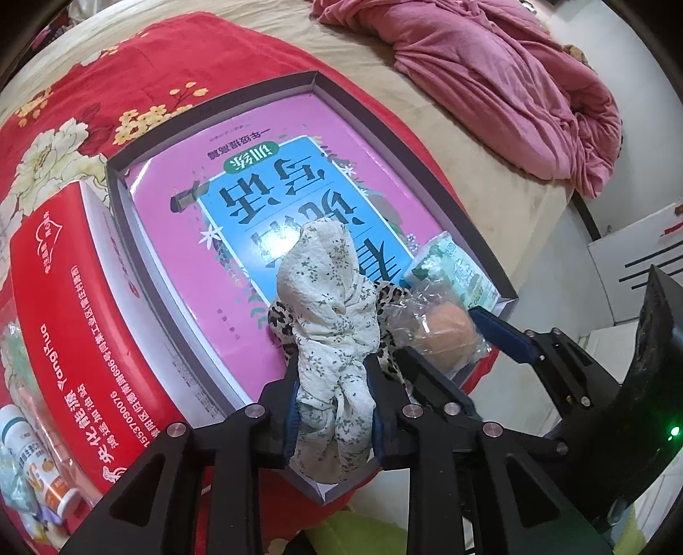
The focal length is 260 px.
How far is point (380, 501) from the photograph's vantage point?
25.41 inches

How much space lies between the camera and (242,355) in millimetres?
161

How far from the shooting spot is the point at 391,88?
0.893 ft

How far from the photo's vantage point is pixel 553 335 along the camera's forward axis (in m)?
0.13

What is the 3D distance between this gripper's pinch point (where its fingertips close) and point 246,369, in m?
0.07

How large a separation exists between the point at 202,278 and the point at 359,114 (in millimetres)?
201

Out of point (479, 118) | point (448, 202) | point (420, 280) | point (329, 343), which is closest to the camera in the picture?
point (329, 343)

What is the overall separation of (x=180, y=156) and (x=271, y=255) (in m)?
0.12

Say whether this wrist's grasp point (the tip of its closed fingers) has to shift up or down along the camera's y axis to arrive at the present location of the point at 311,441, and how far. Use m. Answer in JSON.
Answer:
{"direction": "down", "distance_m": 0.020}

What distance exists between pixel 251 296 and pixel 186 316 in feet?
0.16

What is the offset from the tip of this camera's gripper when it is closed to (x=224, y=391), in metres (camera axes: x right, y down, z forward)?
(-0.069, 0.026, 0.013)

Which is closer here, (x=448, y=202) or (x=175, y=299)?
(x=175, y=299)

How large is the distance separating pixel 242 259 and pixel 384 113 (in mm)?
214

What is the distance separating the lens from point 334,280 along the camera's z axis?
0.314ft

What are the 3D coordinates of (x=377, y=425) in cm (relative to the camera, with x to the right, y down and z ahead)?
(1.3, 4.2, 7.4)

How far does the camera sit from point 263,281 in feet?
0.57

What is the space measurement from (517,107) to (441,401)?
0.40 m

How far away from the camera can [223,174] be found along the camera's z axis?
182mm

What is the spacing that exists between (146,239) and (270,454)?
0.582 feet

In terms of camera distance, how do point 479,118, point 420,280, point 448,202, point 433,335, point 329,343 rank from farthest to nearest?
1. point 479,118
2. point 448,202
3. point 420,280
4. point 433,335
5. point 329,343

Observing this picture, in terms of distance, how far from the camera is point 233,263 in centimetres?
17.1

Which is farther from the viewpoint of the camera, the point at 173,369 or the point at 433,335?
the point at 433,335

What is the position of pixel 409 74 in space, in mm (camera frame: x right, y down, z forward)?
(106, -319, 277)

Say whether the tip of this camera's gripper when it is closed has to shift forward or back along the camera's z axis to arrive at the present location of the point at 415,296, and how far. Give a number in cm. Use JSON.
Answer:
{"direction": "forward", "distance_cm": 3.2}

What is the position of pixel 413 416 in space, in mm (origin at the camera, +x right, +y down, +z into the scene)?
(24, 39, 74)

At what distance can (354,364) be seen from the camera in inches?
3.71

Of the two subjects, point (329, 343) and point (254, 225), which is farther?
point (254, 225)
